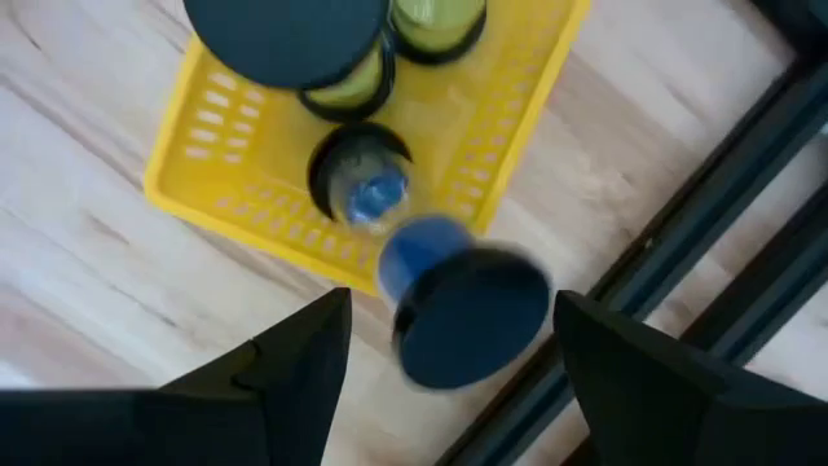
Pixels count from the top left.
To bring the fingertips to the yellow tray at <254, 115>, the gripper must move 81 millimetres to the left, 40 millimetres up and 93 millimetres forward.
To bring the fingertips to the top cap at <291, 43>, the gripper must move 39 millimetres to the left, 63 millimetres up and 9 millimetres forward.
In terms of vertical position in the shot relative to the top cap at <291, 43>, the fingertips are further down.
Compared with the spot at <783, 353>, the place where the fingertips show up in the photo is higher.
